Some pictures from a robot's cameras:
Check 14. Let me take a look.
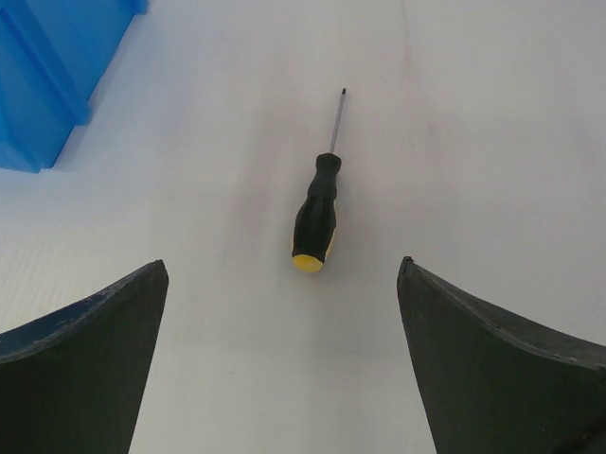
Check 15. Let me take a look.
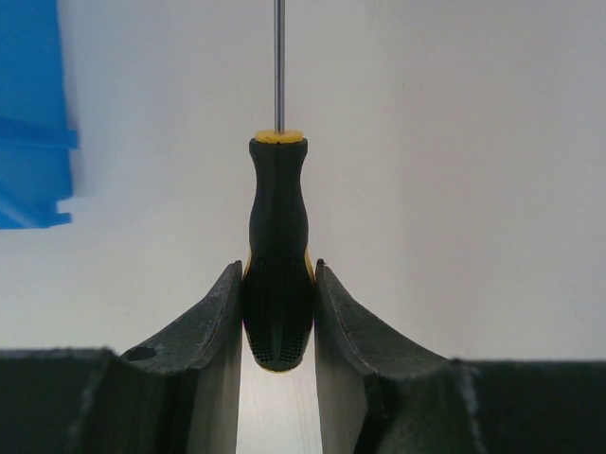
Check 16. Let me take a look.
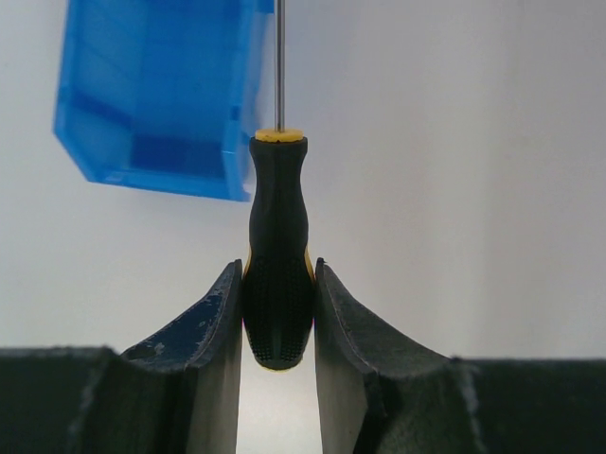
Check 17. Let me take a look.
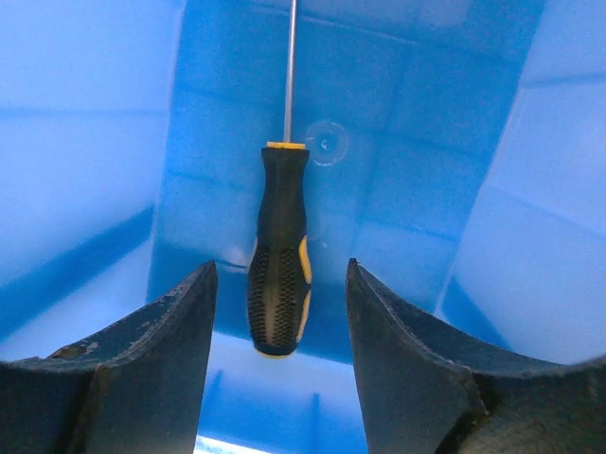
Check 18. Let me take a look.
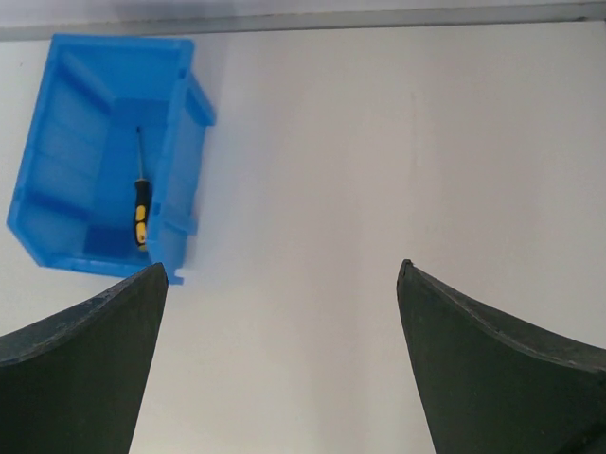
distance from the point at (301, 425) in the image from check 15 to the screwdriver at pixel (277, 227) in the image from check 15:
27 cm.
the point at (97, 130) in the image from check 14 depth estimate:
30 cm.
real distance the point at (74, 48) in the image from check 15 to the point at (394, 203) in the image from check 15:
28 cm.
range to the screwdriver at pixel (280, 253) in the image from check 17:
16 cm.
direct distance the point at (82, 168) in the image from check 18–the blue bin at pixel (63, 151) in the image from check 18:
4 cm.
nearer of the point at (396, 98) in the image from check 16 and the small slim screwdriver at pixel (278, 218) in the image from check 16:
The small slim screwdriver at pixel (278, 218) in the image from check 16.
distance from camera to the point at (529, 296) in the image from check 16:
41 cm.
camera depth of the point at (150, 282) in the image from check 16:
43 cm.
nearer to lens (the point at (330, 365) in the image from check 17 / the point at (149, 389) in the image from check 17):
The point at (149, 389) in the image from check 17.
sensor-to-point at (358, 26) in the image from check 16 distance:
41 cm.
